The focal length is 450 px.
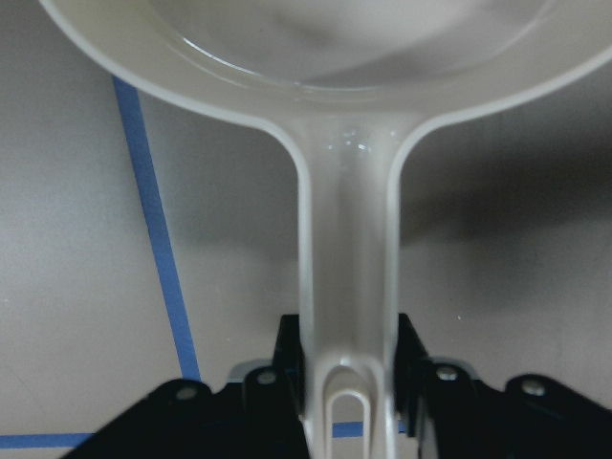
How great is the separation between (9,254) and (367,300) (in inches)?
7.18

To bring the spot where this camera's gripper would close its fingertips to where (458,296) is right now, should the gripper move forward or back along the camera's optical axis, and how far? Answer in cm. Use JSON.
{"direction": "forward", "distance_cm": 5.6}

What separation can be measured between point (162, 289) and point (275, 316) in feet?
0.191

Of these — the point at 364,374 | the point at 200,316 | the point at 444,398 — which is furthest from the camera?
the point at 200,316

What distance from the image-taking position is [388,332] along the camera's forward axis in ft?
0.471

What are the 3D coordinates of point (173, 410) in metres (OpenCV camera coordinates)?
(-0.030, 0.039, 0.096)

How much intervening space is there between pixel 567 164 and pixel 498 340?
9.0 cm

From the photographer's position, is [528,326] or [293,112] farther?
[528,326]

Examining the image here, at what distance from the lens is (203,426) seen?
10.0 centimetres

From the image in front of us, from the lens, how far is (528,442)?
9.9cm

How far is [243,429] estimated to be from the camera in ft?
0.265

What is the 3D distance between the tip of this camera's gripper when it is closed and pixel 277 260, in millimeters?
66

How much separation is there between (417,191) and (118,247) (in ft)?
0.472

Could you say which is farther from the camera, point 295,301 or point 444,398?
point 295,301

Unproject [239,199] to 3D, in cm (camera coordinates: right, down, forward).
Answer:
(-3.4, -1.3, 20.5)

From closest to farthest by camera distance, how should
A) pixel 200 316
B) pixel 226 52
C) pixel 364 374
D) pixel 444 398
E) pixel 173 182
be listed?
pixel 444 398, pixel 364 374, pixel 226 52, pixel 173 182, pixel 200 316

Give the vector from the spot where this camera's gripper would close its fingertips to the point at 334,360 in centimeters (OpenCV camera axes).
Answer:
(-0.5, 0.7, -0.7)

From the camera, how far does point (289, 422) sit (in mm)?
86

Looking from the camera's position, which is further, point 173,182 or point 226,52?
point 173,182

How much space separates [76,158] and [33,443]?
0.175 m

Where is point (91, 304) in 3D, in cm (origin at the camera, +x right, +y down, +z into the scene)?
(-11.3, 3.9, 22.7)

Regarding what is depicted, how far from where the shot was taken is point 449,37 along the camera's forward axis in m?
0.179

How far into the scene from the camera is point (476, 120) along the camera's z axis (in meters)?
0.189

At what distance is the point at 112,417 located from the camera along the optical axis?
0.249 meters

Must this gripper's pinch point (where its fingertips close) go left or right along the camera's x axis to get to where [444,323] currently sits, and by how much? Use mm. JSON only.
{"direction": "right", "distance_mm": 53}

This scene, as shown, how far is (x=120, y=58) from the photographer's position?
15.2cm

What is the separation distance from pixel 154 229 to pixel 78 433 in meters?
0.137
